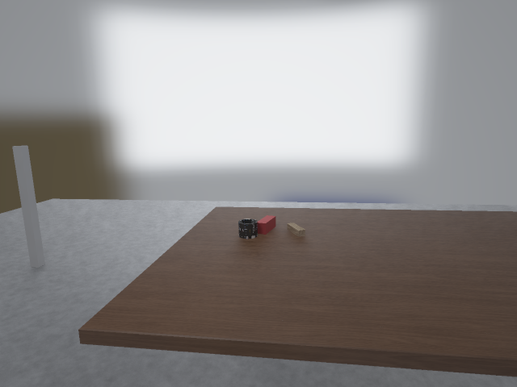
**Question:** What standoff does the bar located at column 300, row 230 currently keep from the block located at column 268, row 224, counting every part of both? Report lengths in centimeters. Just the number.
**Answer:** 4.5

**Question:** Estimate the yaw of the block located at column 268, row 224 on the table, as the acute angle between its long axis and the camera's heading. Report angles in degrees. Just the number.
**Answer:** 23

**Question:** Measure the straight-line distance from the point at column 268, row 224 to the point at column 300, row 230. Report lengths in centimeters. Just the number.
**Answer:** 10.7

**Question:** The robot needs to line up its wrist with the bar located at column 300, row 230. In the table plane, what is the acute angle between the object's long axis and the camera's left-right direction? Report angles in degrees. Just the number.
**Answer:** 71

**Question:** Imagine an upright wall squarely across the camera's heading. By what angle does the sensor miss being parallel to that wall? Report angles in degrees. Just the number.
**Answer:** 11

